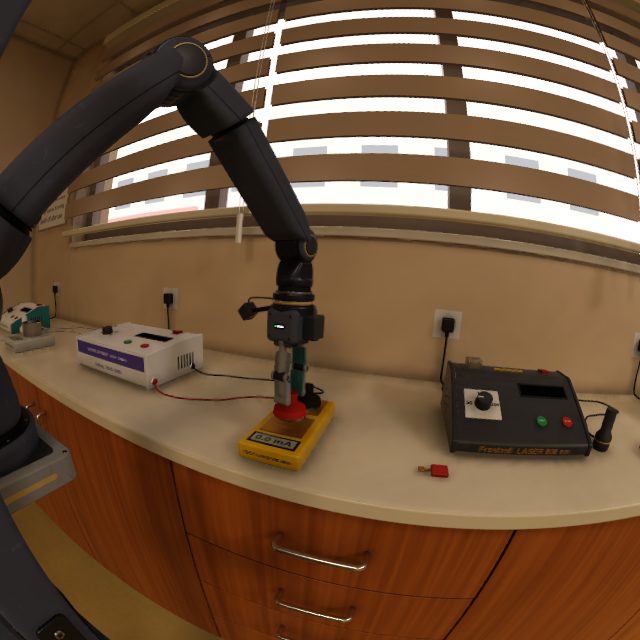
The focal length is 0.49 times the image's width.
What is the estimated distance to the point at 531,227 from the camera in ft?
2.191

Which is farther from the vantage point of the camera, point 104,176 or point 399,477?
point 104,176

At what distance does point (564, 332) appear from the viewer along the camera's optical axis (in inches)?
28.59

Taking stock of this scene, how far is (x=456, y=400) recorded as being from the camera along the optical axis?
531 mm

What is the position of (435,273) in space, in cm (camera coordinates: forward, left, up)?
(82.2, -32.0, 12.9)

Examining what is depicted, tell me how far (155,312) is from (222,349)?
1.134ft

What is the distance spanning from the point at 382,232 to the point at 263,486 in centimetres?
69.7

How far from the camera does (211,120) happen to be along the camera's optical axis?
283mm

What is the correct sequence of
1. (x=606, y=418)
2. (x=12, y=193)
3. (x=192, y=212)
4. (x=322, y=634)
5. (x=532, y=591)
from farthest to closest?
(x=192, y=212) > (x=322, y=634) > (x=606, y=418) > (x=532, y=591) > (x=12, y=193)

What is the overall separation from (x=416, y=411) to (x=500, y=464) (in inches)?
9.67

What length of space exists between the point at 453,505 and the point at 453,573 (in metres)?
0.156

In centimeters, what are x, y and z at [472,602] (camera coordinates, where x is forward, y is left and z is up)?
(34.3, -26.8, -49.6)

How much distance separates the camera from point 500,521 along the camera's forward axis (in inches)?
11.94

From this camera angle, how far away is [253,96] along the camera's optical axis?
84.0cm

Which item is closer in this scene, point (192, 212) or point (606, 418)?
point (606, 418)

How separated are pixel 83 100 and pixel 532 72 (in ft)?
3.624

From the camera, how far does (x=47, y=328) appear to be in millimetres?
1077

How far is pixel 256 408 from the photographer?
24.60 inches

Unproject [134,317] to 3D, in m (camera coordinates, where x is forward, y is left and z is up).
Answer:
(1.159, 0.779, 0.010)

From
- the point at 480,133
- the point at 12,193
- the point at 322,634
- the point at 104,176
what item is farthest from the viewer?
the point at 104,176

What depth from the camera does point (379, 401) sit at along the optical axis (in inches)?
27.64

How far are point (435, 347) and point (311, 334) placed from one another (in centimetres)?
52.7

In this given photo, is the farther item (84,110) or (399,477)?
(399,477)
